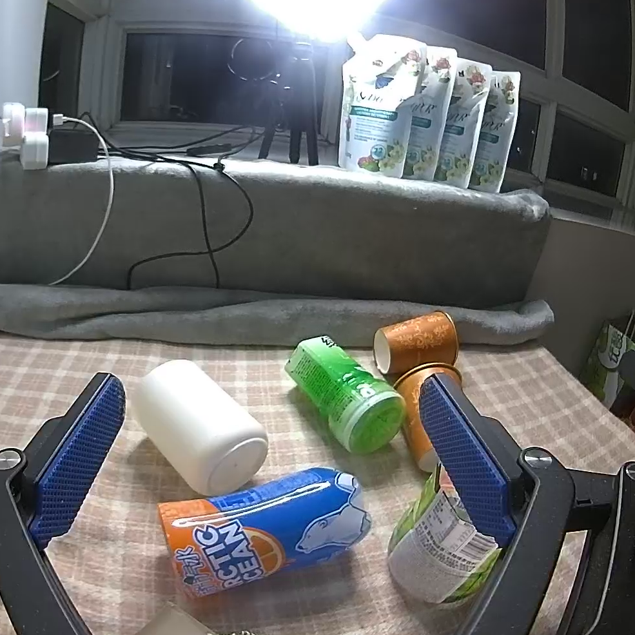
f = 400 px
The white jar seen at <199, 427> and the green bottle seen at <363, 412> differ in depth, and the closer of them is the white jar.
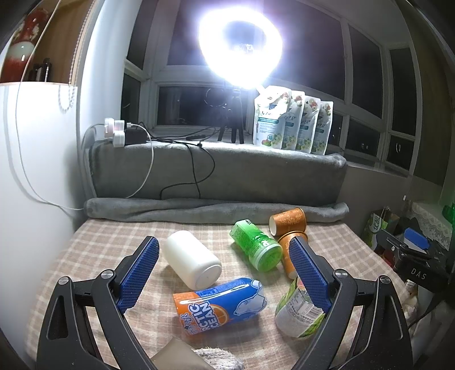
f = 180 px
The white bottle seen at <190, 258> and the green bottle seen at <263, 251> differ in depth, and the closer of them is the white bottle.
